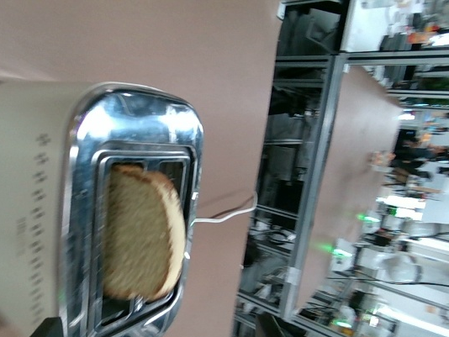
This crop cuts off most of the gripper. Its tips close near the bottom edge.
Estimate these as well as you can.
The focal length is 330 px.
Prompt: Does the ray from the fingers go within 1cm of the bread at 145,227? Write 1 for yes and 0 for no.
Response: 0

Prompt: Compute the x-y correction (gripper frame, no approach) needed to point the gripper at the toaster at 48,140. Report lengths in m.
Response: 0.079m left, 0.095m up

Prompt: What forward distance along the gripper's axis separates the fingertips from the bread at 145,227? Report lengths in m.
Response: roughly 0.084m

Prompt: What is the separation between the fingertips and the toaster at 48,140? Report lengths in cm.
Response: roughly 14.0cm

